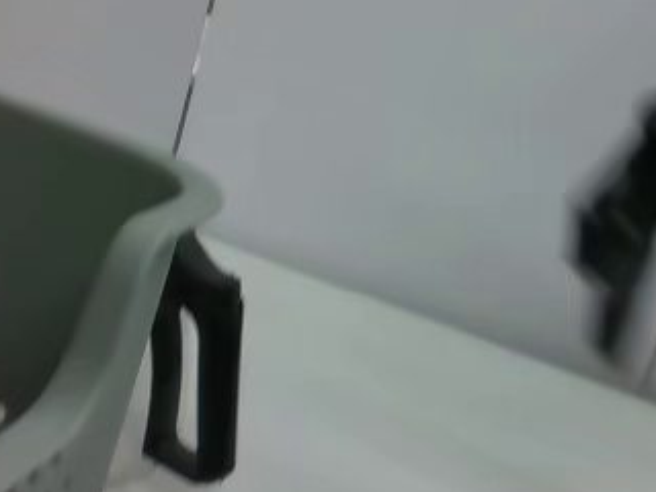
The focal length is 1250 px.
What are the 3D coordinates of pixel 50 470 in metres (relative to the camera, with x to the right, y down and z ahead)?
(-0.057, 0.046, 0.258)

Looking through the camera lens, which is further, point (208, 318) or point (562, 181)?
point (562, 181)

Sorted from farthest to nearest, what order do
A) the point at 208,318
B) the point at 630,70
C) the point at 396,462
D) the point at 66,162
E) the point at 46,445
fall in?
the point at 630,70, the point at 396,462, the point at 208,318, the point at 66,162, the point at 46,445

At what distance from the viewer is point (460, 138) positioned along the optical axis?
896mm

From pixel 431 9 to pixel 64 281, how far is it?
59.6 cm

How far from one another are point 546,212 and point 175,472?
1.432ft

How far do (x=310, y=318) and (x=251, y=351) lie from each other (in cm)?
9.5

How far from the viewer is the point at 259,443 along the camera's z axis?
632 mm

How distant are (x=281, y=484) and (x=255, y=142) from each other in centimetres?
39.0

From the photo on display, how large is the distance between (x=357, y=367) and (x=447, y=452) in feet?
0.349

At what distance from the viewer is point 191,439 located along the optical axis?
56.8cm

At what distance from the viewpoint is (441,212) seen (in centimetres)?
91.0

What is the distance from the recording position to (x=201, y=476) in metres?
0.531

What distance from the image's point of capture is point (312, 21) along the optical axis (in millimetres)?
906

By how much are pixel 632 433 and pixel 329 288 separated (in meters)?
0.245

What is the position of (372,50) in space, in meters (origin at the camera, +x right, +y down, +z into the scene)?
(0.032, -0.141, 0.899)

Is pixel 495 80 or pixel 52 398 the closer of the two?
pixel 52 398

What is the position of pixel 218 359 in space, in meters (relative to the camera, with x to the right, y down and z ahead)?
(-0.046, 0.047, 0.518)

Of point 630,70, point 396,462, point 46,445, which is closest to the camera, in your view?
point 46,445

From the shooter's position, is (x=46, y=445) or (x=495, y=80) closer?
(x=46, y=445)

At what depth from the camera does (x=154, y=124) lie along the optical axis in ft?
2.965

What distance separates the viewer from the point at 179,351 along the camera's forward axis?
0.532 meters

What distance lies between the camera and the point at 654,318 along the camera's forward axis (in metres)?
0.889
